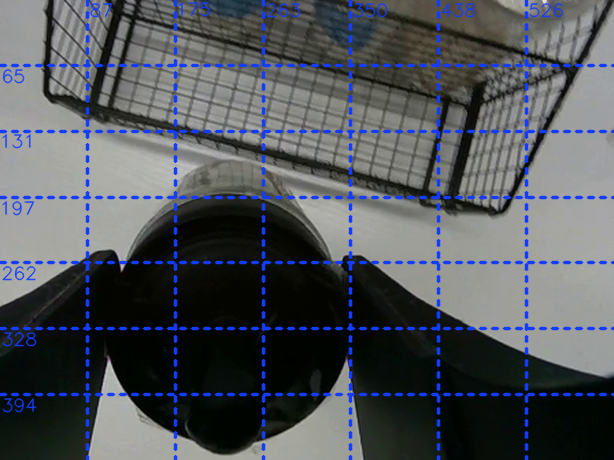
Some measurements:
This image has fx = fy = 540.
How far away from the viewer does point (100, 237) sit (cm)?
38.7

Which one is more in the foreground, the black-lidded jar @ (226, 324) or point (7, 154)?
black-lidded jar @ (226, 324)

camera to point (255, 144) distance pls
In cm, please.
39.7

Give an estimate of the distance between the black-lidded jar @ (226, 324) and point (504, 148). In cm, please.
35.1

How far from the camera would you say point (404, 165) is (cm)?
40.7

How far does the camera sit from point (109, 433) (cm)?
39.3

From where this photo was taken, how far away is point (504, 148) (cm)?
41.5

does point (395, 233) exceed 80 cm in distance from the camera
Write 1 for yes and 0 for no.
0

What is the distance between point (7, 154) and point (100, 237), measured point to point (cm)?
9.5

